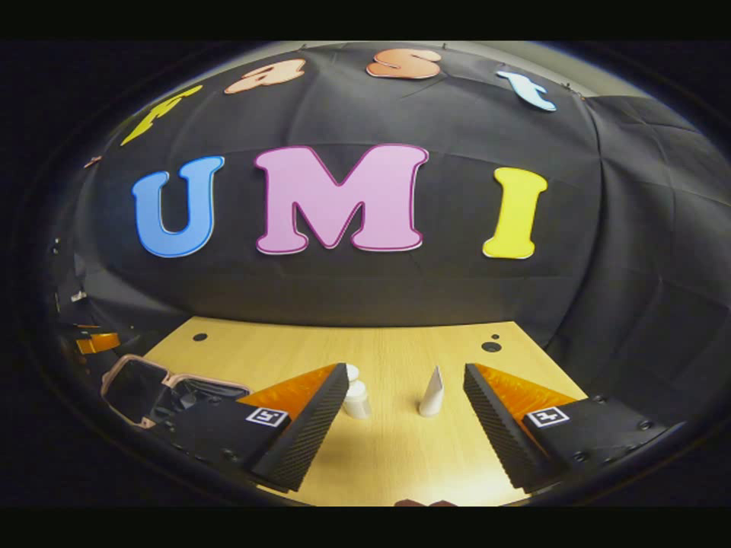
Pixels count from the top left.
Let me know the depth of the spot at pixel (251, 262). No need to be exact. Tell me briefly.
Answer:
That's 53 cm.
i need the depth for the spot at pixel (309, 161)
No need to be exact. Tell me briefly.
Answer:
44 cm, roughly.
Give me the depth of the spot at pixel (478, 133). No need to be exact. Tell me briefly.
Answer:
About 44 cm from the camera.
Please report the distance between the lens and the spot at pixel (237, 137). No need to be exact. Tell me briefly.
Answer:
It's roughly 40 cm from the lens.
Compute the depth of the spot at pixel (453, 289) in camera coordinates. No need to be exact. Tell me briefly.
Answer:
I'd say 61 cm.
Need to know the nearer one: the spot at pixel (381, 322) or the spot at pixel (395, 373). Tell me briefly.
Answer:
The spot at pixel (395, 373) is nearer.
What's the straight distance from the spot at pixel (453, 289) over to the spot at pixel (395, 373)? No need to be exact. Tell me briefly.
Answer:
Around 29 cm.
